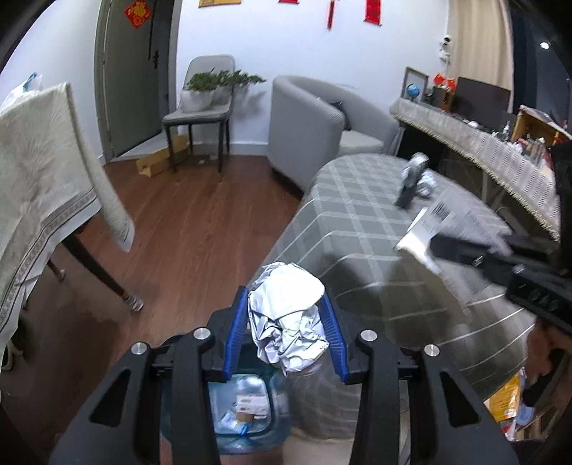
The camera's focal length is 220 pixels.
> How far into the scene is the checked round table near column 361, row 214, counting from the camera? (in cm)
It's about 25.3 centimeters away.
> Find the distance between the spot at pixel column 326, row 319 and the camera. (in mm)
Somewhere near 92 millimeters.
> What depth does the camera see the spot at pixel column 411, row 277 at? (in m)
0.183 meters.
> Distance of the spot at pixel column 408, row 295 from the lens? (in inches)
6.5 inches or so.
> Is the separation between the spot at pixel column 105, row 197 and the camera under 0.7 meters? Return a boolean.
True
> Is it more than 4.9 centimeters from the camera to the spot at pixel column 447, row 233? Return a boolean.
True
